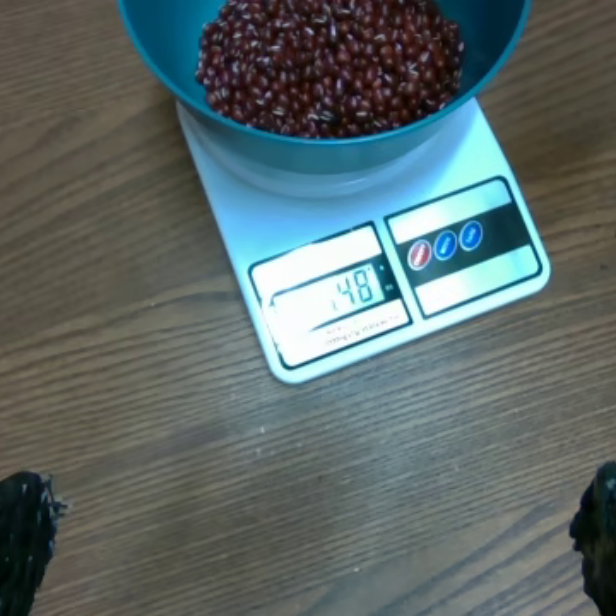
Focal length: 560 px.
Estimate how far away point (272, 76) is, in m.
0.262
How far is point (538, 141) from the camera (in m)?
0.318
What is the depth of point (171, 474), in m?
0.273
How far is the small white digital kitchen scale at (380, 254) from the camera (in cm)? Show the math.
Physical size ≈ 15.0 cm
Edge pixels: (228, 250), (500, 151)
Apparent size = √((500 − 228)² + (250 − 151)²) = 289 px
Distance from the camera = focal length × physical size / apparent size = 560 × 15.0 / 289 = 29.1 cm
